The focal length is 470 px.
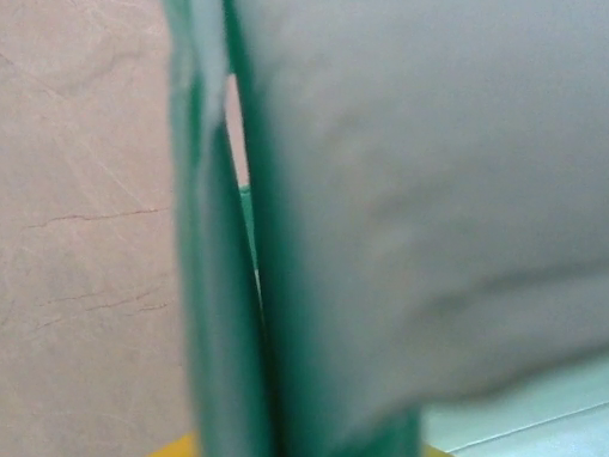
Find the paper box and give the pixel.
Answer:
(451,180)

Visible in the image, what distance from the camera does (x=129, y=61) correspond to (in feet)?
0.601

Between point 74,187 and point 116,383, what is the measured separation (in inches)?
2.75

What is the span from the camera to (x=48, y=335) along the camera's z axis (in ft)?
0.481

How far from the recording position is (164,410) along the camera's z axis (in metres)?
0.170

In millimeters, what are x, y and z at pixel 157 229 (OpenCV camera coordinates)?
(-57, 0, 180)

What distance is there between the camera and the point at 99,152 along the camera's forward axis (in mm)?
169

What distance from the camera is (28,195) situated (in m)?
0.149

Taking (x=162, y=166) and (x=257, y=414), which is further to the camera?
(x=162, y=166)

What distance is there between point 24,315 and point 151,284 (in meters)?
0.044

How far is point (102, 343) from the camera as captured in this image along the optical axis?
0.158 m

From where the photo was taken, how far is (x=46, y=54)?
0.161 m

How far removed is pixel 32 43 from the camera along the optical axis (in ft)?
0.520

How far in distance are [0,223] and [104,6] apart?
92mm

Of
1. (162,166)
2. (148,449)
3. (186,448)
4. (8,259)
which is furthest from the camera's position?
(162,166)

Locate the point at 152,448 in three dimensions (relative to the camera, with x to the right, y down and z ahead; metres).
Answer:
(-0.055, 0.080, 0.164)

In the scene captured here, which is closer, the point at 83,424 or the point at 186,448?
the point at 186,448

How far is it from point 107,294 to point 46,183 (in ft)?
0.139
